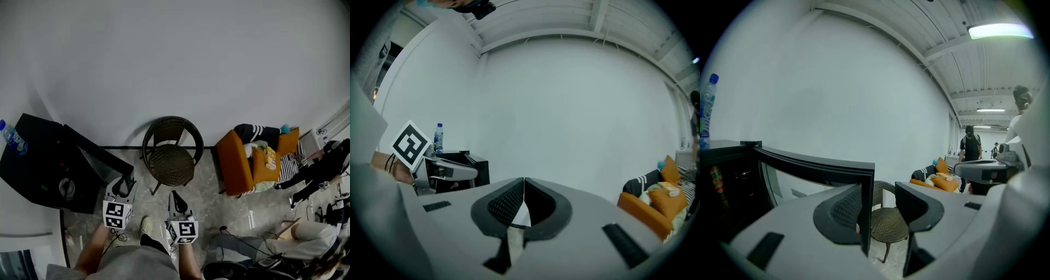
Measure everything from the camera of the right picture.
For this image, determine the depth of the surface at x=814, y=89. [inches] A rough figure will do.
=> Roughly 18in.
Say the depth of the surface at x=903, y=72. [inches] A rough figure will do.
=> It's roughly 39in from the lens.
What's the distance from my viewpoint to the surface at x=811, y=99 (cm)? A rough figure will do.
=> It's 47cm away.
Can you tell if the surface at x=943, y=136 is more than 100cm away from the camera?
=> Yes.
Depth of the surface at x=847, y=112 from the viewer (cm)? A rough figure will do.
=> About 63cm.
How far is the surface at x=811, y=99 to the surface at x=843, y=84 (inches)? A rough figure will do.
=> 11in or so.
